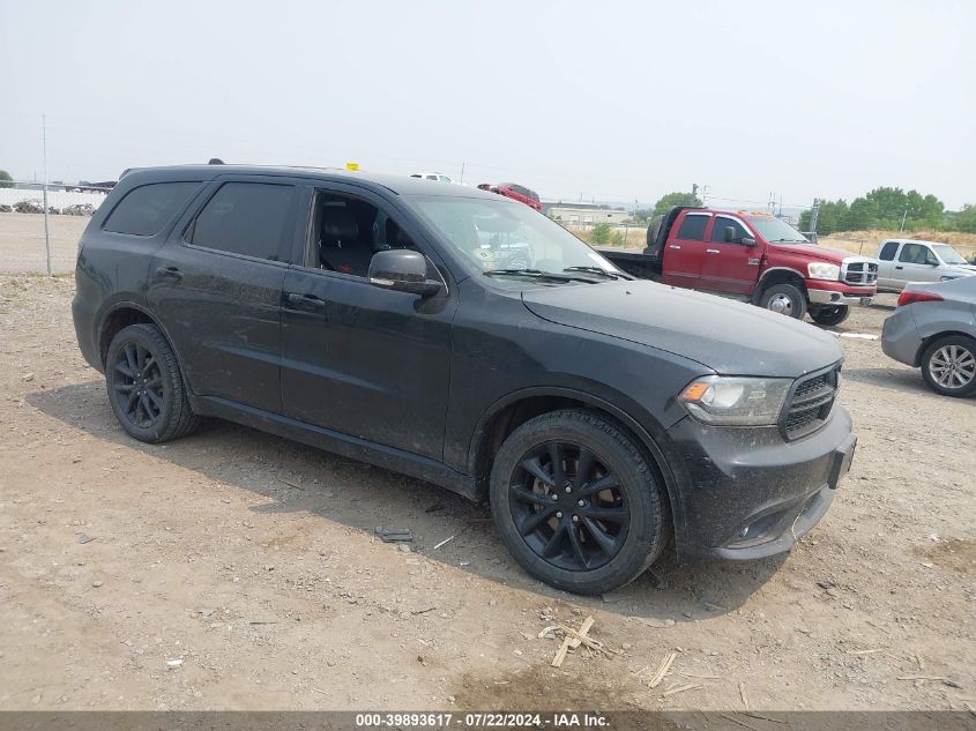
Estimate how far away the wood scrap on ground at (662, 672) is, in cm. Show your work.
Endpoints: (674, 651), (651, 688)
Real span: about 17.3 cm
Span in pixels = sqrt((674 - 651)^2 + (688 - 651)^2) = 44 px
Focal length: about 790 px
Depth = focal length * real span / span in pixels = 790 * 17.3 / 44 = 310.6 cm
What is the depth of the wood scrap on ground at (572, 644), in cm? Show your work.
Endpoints: (550, 663), (594, 619)
Real span: about 25.6 cm
Span in pixels = sqrt((594 - 550)^2 + (663 - 619)^2) = 62 px
Depth = focal length * real span / span in pixels = 790 * 25.6 / 62 = 326.2 cm
